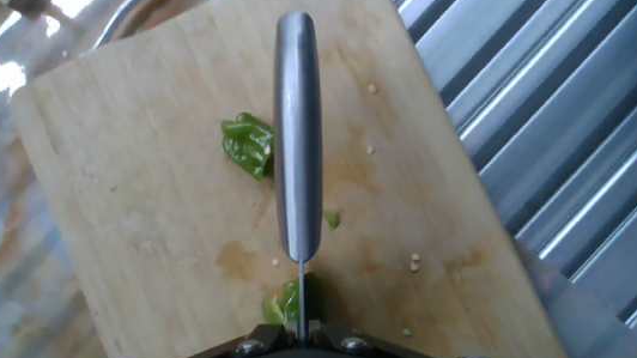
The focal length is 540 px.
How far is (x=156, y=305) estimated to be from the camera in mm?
311

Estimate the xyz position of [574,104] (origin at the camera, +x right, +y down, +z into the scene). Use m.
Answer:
(0.153, -0.045, 0.328)

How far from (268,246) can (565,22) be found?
22.6 cm

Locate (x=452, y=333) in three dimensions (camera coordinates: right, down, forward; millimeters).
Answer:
(73, 85, 297)

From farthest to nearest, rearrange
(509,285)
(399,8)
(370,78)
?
(399,8) → (370,78) → (509,285)

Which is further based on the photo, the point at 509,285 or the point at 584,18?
the point at 584,18

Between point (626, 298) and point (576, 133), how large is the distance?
9.9 cm

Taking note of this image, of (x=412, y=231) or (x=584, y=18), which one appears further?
(x=584, y=18)

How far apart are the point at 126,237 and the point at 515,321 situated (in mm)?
225

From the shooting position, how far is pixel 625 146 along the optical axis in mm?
324

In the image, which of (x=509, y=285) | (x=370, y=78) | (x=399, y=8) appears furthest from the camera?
(x=399, y=8)

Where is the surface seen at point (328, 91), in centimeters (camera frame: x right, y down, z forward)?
(0.6, -5.2, 32.0)

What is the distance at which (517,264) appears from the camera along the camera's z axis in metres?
0.301

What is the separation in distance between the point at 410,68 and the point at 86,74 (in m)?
0.197

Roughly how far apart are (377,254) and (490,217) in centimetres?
6.6

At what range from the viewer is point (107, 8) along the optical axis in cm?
35.5

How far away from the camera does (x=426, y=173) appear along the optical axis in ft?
1.016

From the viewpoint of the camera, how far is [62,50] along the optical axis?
13.92 inches

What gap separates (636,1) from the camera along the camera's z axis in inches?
13.17

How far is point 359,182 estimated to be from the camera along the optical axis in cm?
31.2

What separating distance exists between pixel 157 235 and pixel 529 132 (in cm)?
23.0

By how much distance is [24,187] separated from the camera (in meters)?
0.343

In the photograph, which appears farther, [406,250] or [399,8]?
[399,8]
